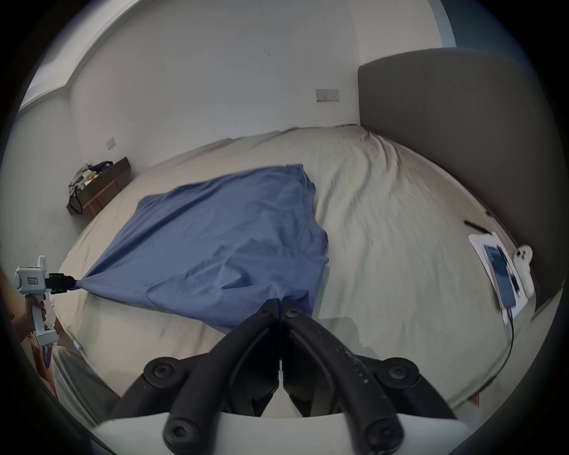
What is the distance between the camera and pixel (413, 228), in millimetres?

265 millimetres

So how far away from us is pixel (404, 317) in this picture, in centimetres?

16.2 centimetres

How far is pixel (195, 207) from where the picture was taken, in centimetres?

38.2 centimetres

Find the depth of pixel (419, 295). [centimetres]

17.5 centimetres

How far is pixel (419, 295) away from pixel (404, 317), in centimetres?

4.4 centimetres

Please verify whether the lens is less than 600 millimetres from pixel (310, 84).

nope

